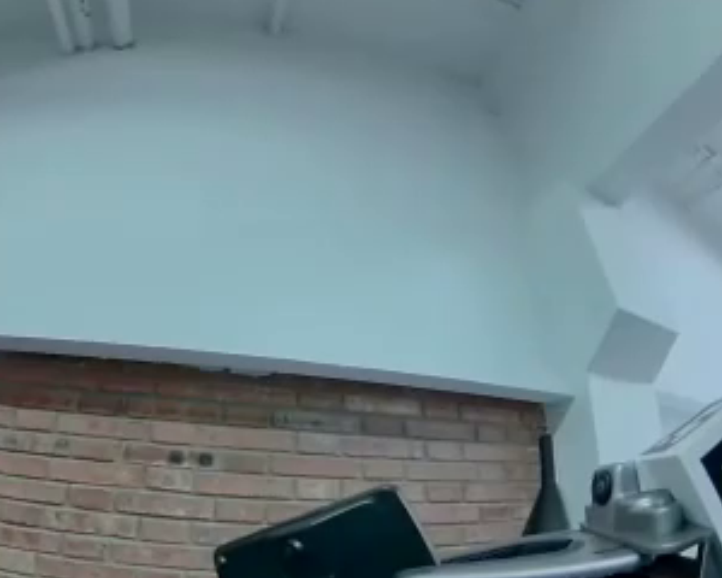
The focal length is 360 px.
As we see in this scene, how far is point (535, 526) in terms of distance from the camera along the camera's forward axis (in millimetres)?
643

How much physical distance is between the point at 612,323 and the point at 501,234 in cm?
45.9

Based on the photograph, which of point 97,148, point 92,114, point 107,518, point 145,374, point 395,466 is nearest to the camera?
point 107,518

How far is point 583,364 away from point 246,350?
0.956 m

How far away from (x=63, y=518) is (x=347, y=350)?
0.764m

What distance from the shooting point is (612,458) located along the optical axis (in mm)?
897

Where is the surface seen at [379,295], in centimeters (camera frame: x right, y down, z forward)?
(4.6, 1.4, 94.4)

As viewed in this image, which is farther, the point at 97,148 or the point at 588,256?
the point at 588,256

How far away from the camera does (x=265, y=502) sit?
692 mm

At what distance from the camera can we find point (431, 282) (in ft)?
3.393

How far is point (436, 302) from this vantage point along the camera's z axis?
1.003 m

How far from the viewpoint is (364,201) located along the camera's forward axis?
1.116 m

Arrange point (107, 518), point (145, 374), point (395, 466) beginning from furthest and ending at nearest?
point (395, 466), point (145, 374), point (107, 518)

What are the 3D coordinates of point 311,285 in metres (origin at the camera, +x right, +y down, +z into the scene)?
(-0.117, -0.011, 0.888)

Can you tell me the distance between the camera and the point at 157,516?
58.8cm

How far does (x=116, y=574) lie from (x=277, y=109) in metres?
1.448

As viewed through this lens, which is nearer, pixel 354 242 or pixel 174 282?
pixel 174 282

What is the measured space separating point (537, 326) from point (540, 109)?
1008 mm

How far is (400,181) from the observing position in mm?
1230

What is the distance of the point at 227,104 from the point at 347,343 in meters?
0.928

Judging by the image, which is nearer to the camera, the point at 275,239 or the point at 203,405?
the point at 203,405

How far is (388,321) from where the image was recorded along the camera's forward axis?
0.911m

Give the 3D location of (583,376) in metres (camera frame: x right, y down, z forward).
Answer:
(0.667, 0.220, 1.019)
